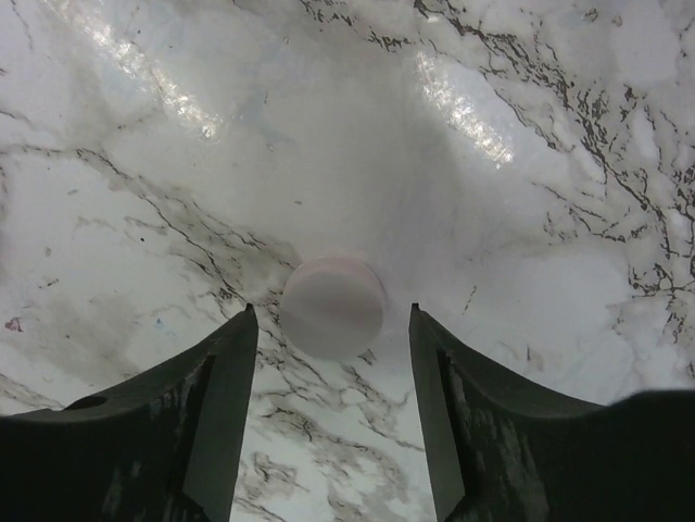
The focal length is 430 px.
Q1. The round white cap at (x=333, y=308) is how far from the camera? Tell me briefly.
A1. I'd say 16.1 centimetres.

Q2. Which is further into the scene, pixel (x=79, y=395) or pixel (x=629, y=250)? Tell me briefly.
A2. It's pixel (x=79, y=395).

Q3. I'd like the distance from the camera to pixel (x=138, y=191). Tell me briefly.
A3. Maybe 15.3 centimetres.

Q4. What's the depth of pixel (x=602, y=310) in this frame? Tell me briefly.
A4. About 16.6 centimetres.

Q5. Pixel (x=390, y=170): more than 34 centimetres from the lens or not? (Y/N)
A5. N.

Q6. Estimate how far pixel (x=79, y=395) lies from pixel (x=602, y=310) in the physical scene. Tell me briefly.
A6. Somewhere around 23.1 centimetres.

